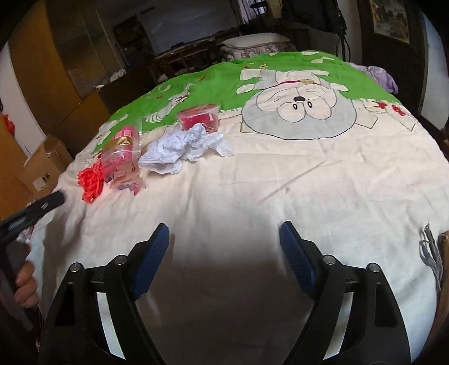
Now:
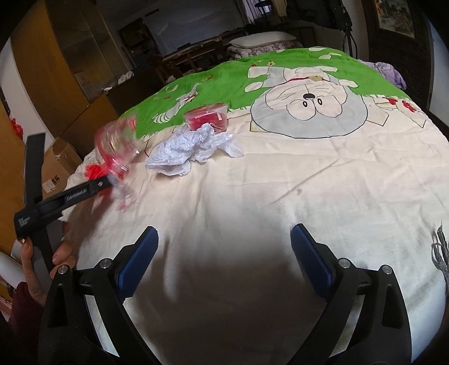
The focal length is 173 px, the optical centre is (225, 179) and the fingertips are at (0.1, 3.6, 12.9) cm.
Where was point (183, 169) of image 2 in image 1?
[174, 168]
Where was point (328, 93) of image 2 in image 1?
[318, 96]
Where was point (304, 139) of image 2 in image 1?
[294, 140]
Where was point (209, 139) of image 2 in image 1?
[200, 138]
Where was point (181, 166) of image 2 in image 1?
[173, 165]
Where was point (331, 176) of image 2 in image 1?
[319, 176]
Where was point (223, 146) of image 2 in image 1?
[214, 146]
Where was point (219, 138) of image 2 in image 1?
[210, 138]
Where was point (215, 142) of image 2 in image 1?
[207, 141]
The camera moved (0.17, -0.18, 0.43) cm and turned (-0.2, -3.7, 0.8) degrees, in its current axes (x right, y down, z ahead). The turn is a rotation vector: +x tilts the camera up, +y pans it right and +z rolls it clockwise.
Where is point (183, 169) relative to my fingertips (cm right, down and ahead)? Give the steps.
In image 1: (174, 168)
Lens distortion: small
With the camera's turn undone = (174, 168) rotated by (0.2, 3.7, -0.8) degrees = (186, 168)
Parallax in x = 186 − 183 = 3 px, too small to triangulate
Depth by eye ≈ 17.9 cm
Right of the camera = (x − centre x) × depth ÷ focal length = (183 − 225) × 17.9 ÷ 173 = -4.3 cm
Down from the camera = (y − centre y) × depth ÷ focal length = (169 − 179) × 17.9 ÷ 173 = -1.0 cm
Offset = (right, down, depth) − fingertips = (-4.3, -1.0, 17.9) − (0.1, 3.6, 12.9) = (-4.4, -4.6, 5.0) cm
If I closed now, would that point be between the fingertips? no
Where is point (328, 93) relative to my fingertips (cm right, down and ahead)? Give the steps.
In image 1: (318, 96)
Lens distortion: too large to triangulate
Depth by eye ≈ 20.2 cm
Right of the camera ≈ 15.5 cm
Down from the camera ≈ -12.9 cm
Offset = (right, down, depth) − fingertips = (15.5, -12.9, 20.2) − (0.1, 3.6, 12.9) = (15.4, -16.5, 7.3) cm
If I closed now, would that point be between the fingertips? no
